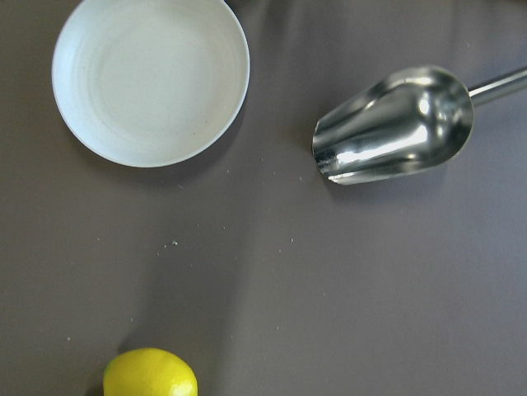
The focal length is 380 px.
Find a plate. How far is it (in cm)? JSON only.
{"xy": [151, 73], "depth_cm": 40.8}
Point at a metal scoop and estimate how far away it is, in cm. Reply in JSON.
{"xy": [408, 123], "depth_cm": 37.0}
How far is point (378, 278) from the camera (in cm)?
37.9
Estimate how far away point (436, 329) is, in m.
0.373
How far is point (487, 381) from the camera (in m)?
0.367
